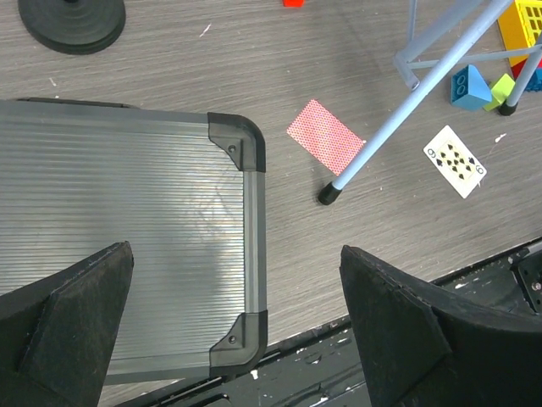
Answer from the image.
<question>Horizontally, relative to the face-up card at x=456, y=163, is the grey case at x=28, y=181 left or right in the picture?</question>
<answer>left</answer>
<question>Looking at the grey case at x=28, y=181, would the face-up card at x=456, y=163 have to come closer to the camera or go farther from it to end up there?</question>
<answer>closer</answer>
